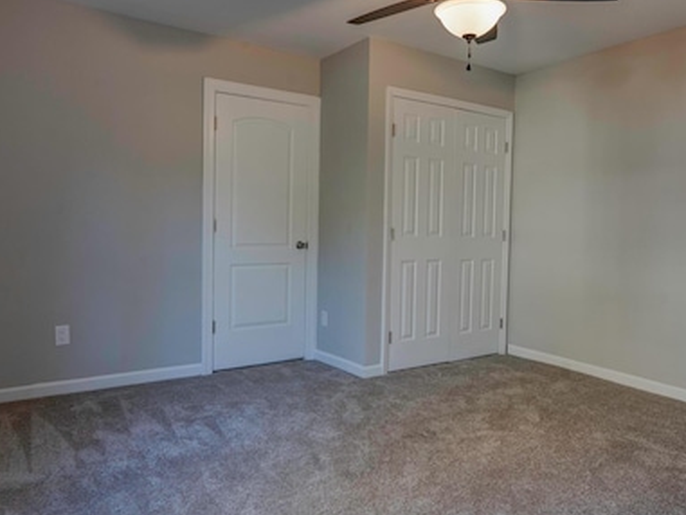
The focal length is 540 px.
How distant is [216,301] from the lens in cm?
394

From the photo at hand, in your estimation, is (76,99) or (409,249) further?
(409,249)

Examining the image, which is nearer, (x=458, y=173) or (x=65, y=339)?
(x=65, y=339)

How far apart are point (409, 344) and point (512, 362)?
89 centimetres

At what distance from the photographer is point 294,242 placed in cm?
423

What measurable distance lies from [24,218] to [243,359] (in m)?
1.70

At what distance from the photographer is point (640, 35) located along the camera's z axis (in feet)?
11.3

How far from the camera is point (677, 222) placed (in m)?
3.37

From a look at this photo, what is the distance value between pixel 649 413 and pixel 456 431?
48.4 inches

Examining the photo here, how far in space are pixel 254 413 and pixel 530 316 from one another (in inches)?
95.4

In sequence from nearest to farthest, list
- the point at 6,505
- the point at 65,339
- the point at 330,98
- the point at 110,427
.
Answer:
the point at 6,505, the point at 110,427, the point at 65,339, the point at 330,98

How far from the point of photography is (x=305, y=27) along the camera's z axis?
3.55 meters

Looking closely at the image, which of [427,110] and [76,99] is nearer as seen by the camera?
[76,99]

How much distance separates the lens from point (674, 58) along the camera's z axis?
334cm

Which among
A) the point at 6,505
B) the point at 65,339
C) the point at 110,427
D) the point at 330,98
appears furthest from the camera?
the point at 330,98

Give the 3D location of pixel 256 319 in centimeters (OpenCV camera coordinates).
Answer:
(-64, 46, 412)

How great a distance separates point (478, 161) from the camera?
4.31 meters

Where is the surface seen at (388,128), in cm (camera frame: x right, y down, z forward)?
(33, -92, 382)

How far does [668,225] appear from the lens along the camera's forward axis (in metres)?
3.42

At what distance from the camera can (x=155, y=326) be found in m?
3.73

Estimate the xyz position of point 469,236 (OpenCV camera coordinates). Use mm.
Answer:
(1025, -169, 4305)

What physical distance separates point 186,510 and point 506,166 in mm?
3531

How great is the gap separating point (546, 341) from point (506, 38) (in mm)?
2320
